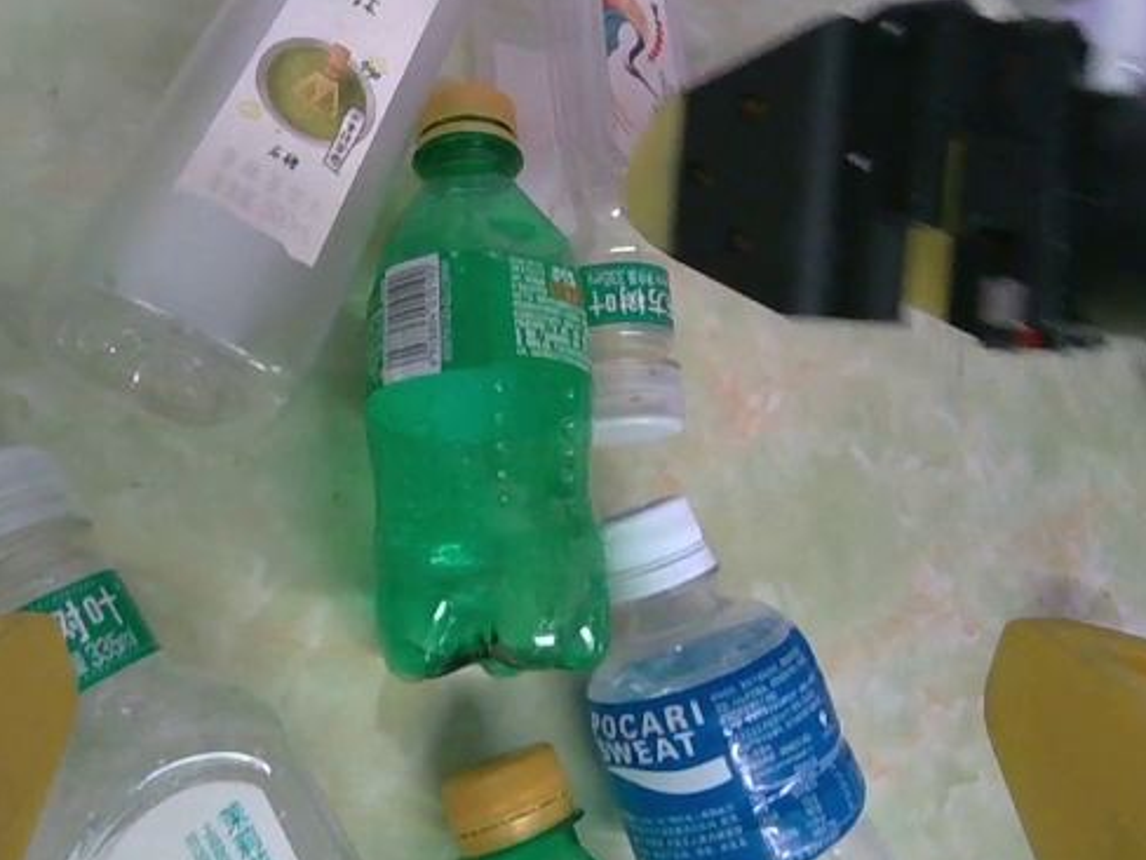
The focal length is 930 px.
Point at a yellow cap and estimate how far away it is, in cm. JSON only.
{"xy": [503, 802], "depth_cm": 21.1}
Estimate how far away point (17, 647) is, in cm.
8.5
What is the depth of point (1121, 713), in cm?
7.3
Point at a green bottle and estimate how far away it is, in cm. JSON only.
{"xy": [477, 407], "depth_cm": 21.7}
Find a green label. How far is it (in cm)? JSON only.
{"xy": [106, 635], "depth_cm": 16.9}
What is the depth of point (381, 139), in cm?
22.5
